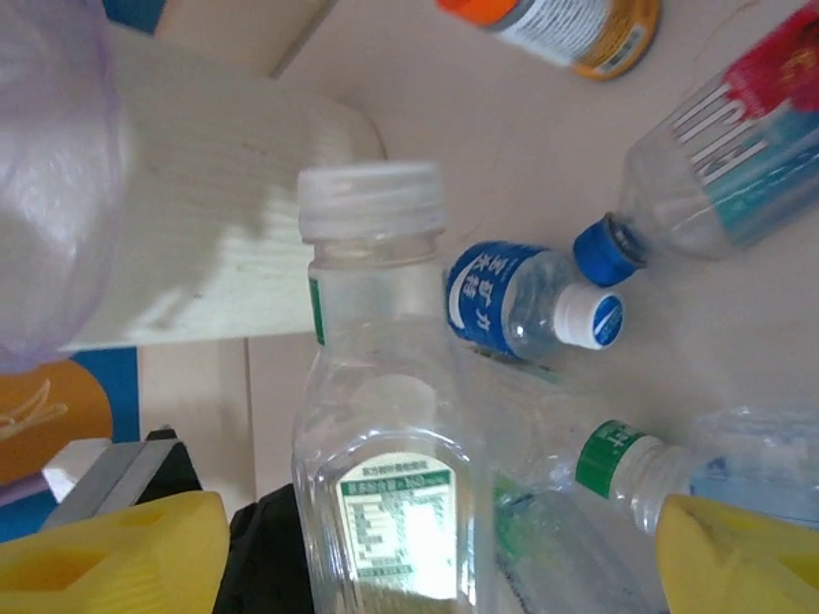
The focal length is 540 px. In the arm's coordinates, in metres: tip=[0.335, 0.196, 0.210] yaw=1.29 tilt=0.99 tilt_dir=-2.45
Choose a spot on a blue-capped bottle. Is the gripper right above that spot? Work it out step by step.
Blue-capped bottle: pixel (520, 303)
Where the gripper would land: (772, 431)
Offset right in the picture ≈ -0.115 m
Offset up in the picture ≈ 0.049 m
Picture right, in the arm's axes = (cos(yaw), sin(yaw)) = (cos(1.29), sin(1.29)) = (0.277, 0.961)
Picture up, in the arm's axes = (-sin(yaw), cos(yaw)) = (-0.961, 0.277)
Move = offset right · picture right + offset up · picture up = -0.115 · (0.277, 0.961) + 0.049 · (-0.961, 0.277) = (-0.079, -0.097) m
Target = tip + move = (0.335, 0.196) + (-0.079, -0.097) = (0.256, 0.099) m
Distance to move = √((-0.079)² + (-0.097)²) = 0.125 m
Lined up (within 0.02 m)? 0.125 ≥ 0.02, so no
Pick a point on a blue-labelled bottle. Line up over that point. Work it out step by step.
Blue-labelled bottle: pixel (774, 135)
Where the gripper would land: (772, 431)
Offset right in the picture ≈ 0.003 m
Offset up in the picture ≈ 0.102 m
Picture right, in the arm's axes = (cos(yaw), sin(yaw)) = (cos(1.29), sin(1.29)) = (0.277, 0.961)
Picture up, in the arm's axes = (-sin(yaw), cos(yaw)) = (-0.961, 0.277)
Move = offset right · picture right + offset up · picture up = 0.003 · (0.277, 0.961) + 0.102 · (-0.961, 0.277) = (-0.097, 0.031) m
Target = tip + move = (0.335, 0.196) + (-0.097, 0.031) = (0.238, 0.227) m
Distance to move = √((-0.097)² + 0.031²) = 0.102 m
Lined up before moving (within 0.02 m)? 0.102 ≥ 0.02, so no
